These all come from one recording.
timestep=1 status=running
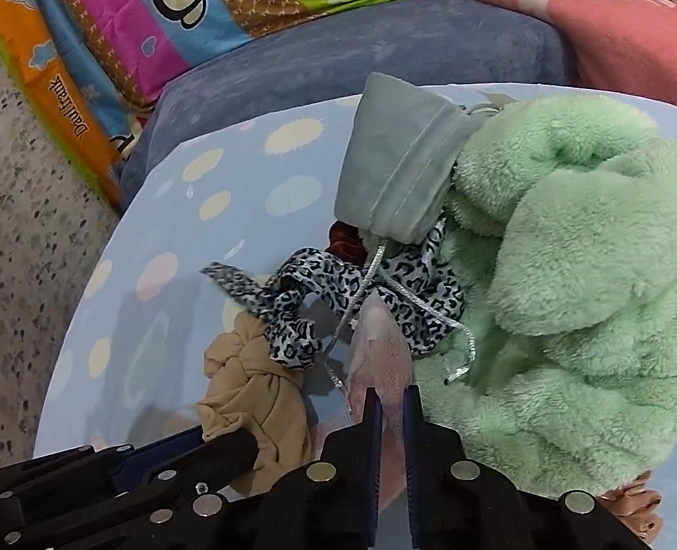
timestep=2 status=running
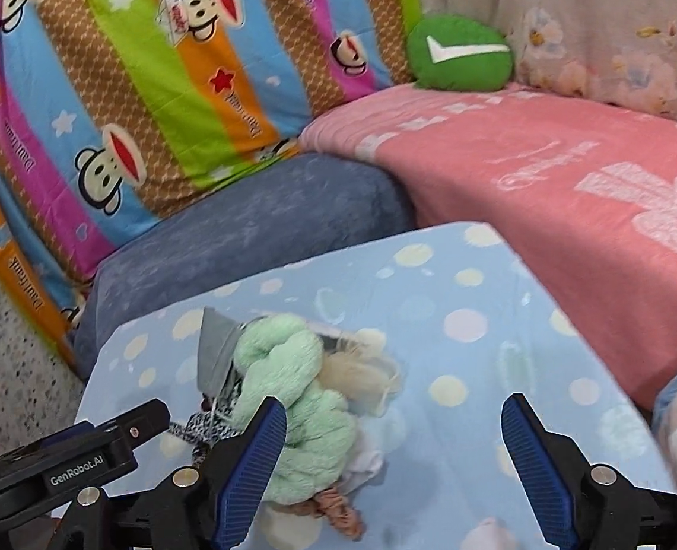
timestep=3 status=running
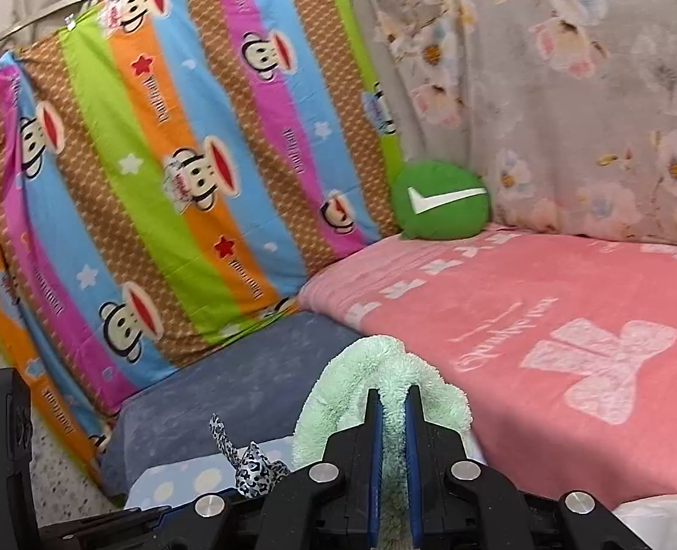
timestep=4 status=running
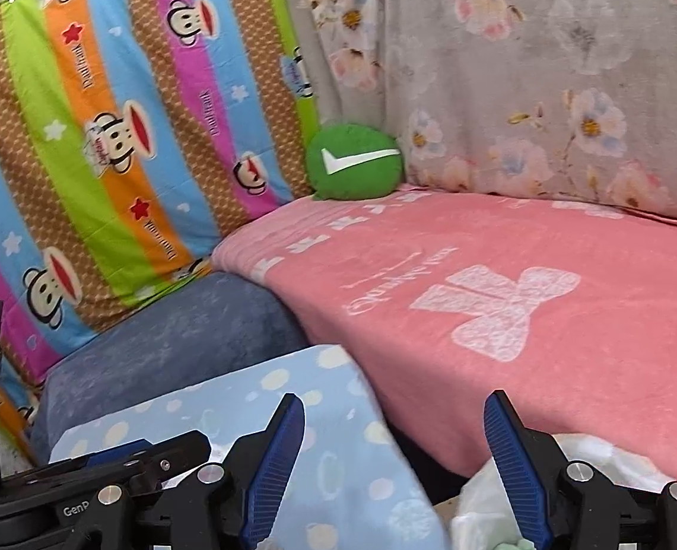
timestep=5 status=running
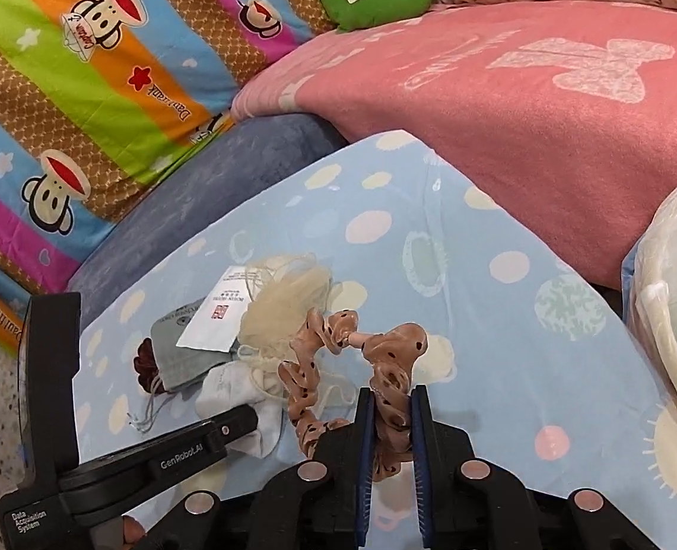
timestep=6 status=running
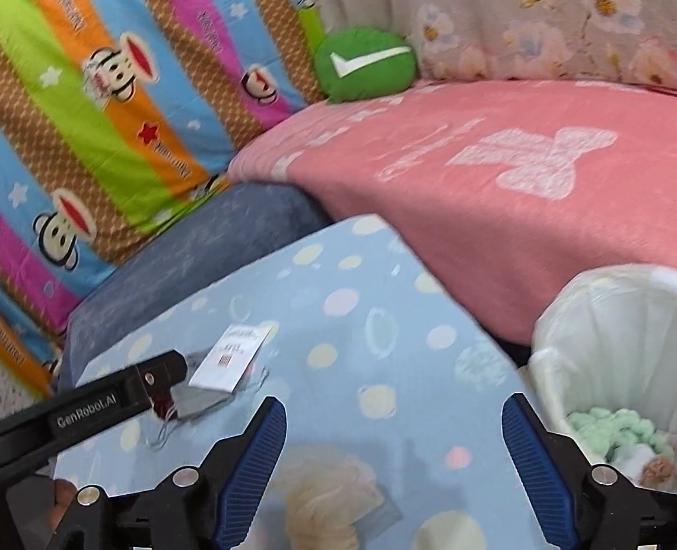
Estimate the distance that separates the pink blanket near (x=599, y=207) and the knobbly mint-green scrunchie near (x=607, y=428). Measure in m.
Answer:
The distance is about 0.263 meters.
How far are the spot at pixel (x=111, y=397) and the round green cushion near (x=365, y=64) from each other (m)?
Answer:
Roughly 1.288 meters in a straight line.
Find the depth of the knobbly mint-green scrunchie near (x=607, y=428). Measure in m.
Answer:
Close to 0.316 meters.
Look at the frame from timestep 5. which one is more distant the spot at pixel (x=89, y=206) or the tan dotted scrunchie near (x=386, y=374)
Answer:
It's the spot at pixel (x=89, y=206).
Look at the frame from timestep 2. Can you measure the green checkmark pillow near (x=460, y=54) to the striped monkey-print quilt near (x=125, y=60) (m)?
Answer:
It's about 0.976 meters.
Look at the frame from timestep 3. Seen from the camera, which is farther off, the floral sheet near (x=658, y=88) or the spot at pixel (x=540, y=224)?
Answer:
The spot at pixel (x=540, y=224) is further away.
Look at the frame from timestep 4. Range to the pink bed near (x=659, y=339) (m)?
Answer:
Its depth is about 0.364 meters.
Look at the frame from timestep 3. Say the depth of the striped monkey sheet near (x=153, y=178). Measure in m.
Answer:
That's 0.900 meters.
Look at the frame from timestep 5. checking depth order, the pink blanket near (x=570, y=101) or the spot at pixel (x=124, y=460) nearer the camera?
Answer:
The spot at pixel (x=124, y=460), by the look of it.
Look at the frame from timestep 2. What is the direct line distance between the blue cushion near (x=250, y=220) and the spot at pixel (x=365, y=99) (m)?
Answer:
I'd say 0.574 meters.
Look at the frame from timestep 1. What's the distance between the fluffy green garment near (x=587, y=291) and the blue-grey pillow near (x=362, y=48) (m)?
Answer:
About 0.561 meters apart.
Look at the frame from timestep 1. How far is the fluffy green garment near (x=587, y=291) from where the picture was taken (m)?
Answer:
Approximately 0.074 meters.
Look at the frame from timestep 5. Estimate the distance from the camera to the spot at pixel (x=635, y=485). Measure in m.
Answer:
Close to 0.112 meters.
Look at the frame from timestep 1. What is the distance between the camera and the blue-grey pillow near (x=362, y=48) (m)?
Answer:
Roughly 0.501 meters from the viewpoint.
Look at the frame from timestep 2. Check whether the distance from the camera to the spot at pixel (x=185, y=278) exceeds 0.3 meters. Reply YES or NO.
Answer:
YES
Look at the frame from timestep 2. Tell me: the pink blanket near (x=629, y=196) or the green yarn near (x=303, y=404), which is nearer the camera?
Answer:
The green yarn is closer to the camera.
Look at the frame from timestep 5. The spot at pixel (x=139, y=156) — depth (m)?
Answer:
That's 0.865 meters.
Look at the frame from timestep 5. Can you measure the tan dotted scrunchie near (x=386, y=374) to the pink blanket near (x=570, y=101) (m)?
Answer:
roughly 0.341 meters
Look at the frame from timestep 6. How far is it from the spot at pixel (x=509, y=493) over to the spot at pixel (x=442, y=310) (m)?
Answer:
About 0.206 meters, straight-line.
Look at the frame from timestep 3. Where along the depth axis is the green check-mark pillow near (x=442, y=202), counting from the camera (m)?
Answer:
Depth: 1.249 meters.
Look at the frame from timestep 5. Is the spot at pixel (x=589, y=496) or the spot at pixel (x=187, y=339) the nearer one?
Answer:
The spot at pixel (x=589, y=496) is in front.
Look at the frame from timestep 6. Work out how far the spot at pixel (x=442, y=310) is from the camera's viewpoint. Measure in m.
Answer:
0.374 meters, roughly.
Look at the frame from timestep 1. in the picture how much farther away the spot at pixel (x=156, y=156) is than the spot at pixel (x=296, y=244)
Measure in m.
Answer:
My estimate is 0.218 meters.
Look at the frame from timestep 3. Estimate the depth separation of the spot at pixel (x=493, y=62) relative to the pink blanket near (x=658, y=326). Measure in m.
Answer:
By about 0.439 meters.
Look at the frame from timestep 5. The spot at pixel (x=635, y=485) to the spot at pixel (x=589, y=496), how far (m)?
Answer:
About 0.125 meters apart.
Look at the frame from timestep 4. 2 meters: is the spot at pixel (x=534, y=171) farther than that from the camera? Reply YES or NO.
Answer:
NO
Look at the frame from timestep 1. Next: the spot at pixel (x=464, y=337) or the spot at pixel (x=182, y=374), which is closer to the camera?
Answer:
The spot at pixel (x=464, y=337), it seems.
